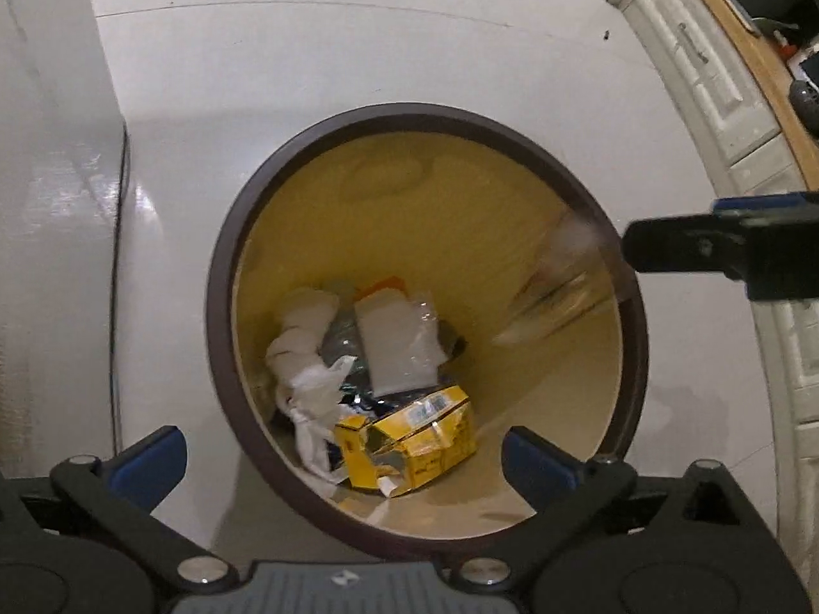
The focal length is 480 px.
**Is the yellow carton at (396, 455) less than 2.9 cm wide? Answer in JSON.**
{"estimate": false}

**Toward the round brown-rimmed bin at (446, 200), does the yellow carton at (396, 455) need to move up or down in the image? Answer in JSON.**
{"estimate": "up"}

